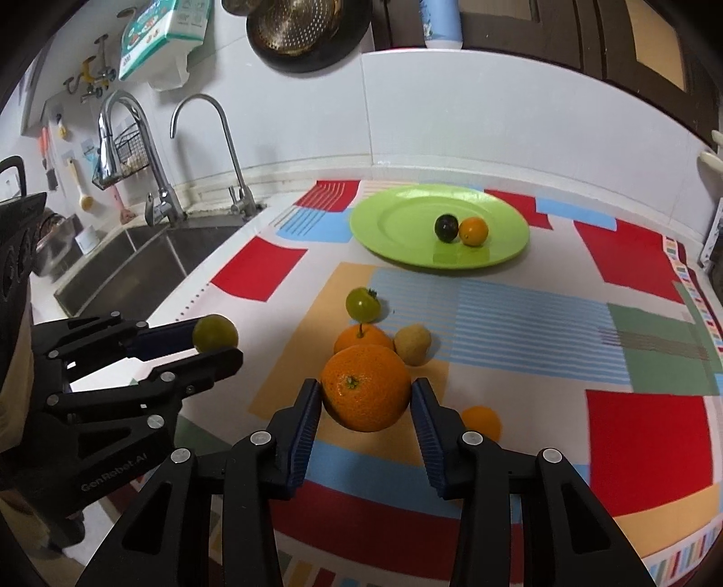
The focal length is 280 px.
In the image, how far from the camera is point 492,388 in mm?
171

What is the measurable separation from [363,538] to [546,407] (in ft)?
0.47

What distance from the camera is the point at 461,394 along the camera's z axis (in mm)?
172

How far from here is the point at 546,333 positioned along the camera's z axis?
0.20m

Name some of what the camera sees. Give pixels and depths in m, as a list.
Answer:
- lime-green plate (398,226): 0.329 m
- small orange fruit (473,230): 0.268 m
- large orange (365,393): 0.107 m
- dark plum-like fruit (446,228): 0.279 m
- tan fruit (412,343): 0.180 m
- sink (136,267): 0.483 m

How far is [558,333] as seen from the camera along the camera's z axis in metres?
0.20

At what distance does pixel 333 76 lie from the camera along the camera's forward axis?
1.077 ft

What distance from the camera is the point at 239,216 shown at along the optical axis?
0.48 meters

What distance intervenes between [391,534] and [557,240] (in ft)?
1.20

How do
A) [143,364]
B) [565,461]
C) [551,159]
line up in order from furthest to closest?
1. [551,159]
2. [143,364]
3. [565,461]

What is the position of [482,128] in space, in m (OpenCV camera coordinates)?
(0.176, -0.274, 0.326)

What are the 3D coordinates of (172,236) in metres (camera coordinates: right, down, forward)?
(-0.447, -0.171, 0.516)

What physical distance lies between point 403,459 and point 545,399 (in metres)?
0.11

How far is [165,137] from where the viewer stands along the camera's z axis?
0.48 m

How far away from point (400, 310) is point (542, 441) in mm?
153

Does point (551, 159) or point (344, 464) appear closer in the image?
point (344, 464)

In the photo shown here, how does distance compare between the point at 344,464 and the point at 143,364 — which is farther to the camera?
the point at 143,364

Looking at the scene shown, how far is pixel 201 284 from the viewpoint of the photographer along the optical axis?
302 mm
